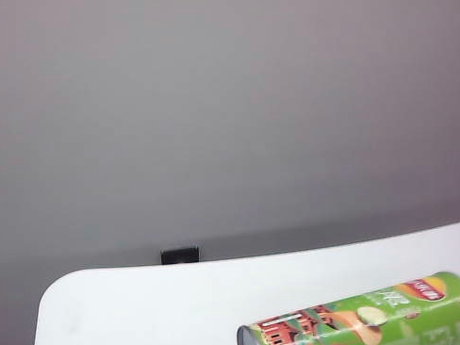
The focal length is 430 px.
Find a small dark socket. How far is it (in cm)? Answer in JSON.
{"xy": [180, 255], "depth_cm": 95.8}
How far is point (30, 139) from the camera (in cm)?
75.6
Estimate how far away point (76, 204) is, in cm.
84.7
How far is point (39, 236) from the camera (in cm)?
88.2
